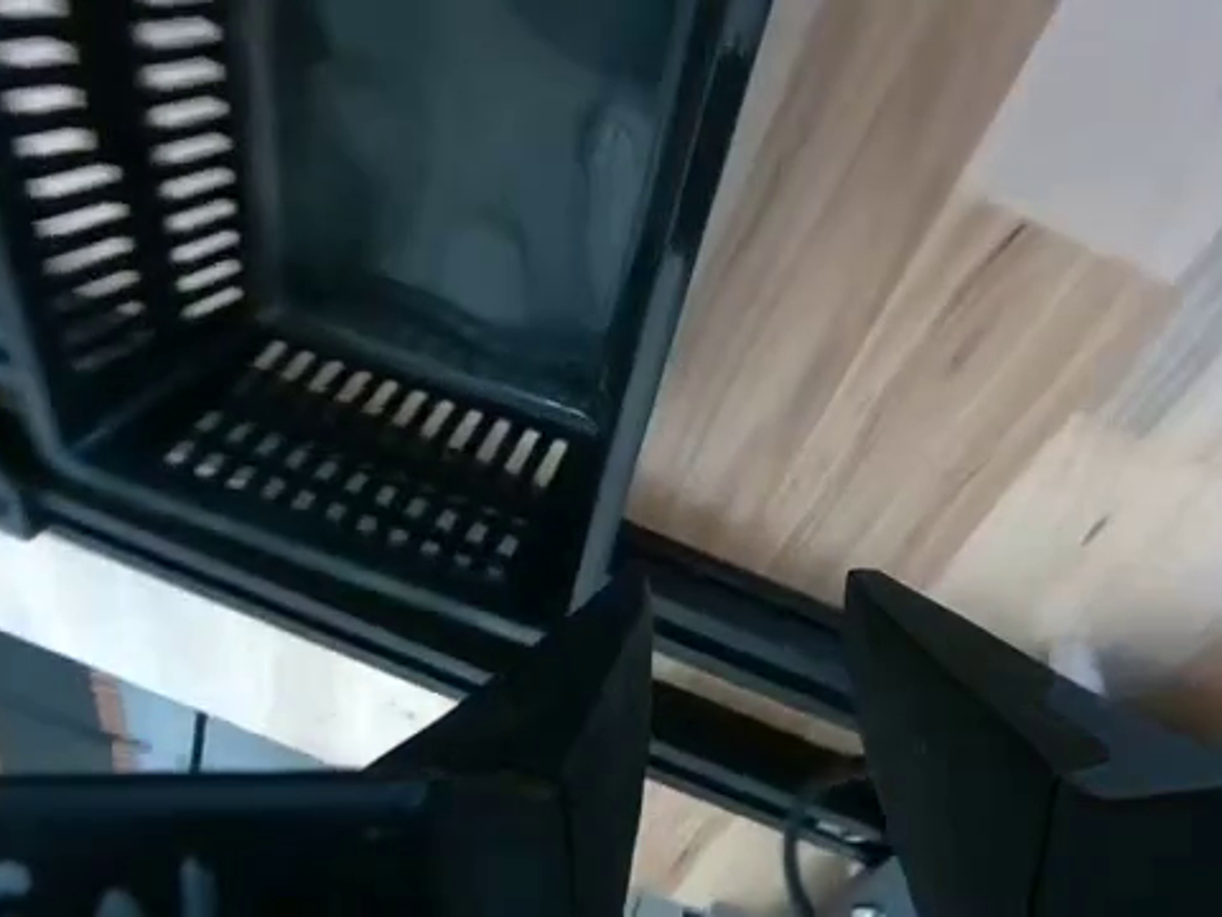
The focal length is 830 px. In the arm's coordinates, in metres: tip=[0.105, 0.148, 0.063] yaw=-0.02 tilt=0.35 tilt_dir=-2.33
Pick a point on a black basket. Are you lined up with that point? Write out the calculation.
Black basket: at (357, 281)
Going straight down, the gripper lands at: (808, 348)
Gap right in the image ≈ -0.101 m
Gap up in the image ≈ 0.008 m
Image right, in the arm's axes = (cos(yaw), sin(yaw)) = (cos(-0.02), sin(-0.02)) = (1.000, -0.020)
Image up, in the arm's axes = (-sin(yaw), cos(yaw)) = (0.020, 1.000)
Move = gap right × image right + gap up × image up = -0.101 × (1.000, -0.020) + 0.008 × (0.020, 1.000) = (-0.101, 0.010) m
Target = tip + move = (0.105, 0.148) + (-0.101, 0.010) = (0.004, 0.158) m
Length of the move = √((-0.101)² + 0.010²) = 0.101 m
Lined up (within 0.02 m)? 0.101 ≥ 0.02, so no
